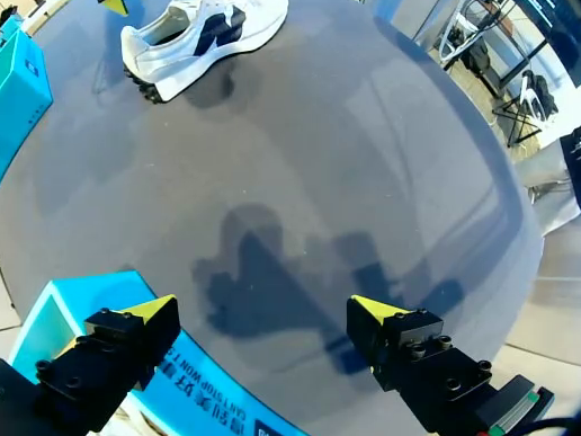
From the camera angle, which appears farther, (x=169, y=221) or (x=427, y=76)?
(x=427, y=76)

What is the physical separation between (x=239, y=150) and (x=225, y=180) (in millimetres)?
42

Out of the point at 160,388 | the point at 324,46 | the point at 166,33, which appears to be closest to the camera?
the point at 160,388

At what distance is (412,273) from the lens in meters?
0.29

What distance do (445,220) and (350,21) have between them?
39.3cm

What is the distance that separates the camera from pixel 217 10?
207 millimetres

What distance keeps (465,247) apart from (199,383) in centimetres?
40.5

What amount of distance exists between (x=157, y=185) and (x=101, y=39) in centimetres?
41.4

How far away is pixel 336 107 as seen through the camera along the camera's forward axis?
30.2cm

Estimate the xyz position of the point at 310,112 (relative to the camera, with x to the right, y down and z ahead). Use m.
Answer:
(0.029, -0.141, 0.296)

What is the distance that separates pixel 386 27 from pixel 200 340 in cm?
62.9

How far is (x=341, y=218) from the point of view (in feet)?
0.93

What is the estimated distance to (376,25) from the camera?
34.1 cm

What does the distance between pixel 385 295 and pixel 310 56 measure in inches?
14.20

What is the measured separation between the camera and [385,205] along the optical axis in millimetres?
292

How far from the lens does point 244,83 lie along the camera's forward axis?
11.48 inches

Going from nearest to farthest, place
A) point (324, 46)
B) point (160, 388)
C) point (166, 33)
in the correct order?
point (160, 388), point (166, 33), point (324, 46)

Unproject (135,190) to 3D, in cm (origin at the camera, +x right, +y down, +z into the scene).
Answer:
(-19.8, -3.4, 25.8)

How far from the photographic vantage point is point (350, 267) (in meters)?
0.28

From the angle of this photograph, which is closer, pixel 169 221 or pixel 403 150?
pixel 169 221

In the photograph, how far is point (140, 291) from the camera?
0.739 feet

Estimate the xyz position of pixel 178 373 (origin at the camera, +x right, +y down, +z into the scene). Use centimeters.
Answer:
(-10.1, 15.0, 17.3)

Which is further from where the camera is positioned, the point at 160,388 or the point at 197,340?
the point at 197,340
